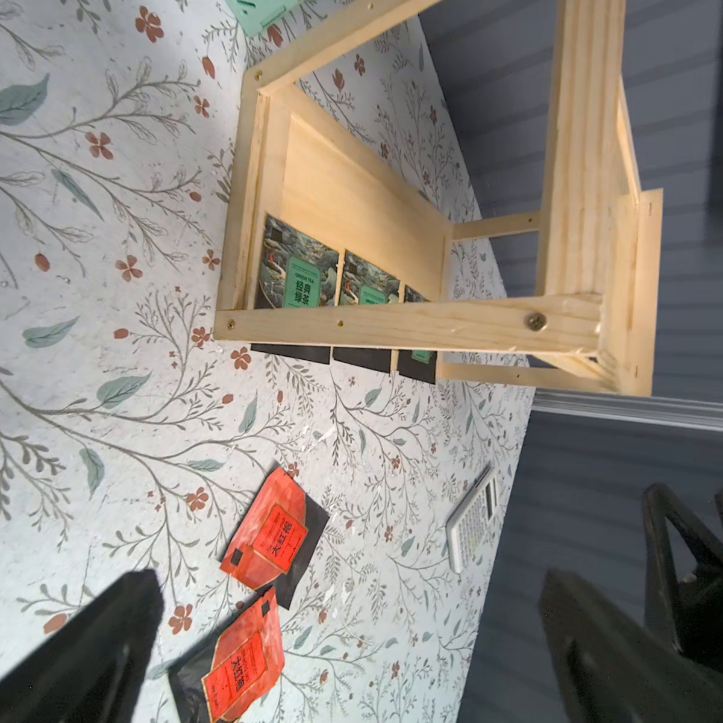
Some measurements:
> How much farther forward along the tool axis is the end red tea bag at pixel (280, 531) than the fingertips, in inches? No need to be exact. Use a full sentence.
The end red tea bag at pixel (280, 531) lies ahead of the gripper tips, along the gripper axis, by 7 inches.
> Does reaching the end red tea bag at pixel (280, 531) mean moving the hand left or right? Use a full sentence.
Relative to the gripper, the end red tea bag at pixel (280, 531) is on the left.
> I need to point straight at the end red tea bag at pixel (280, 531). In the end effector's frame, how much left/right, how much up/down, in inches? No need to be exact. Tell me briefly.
It's 2 inches left and 7 inches down.
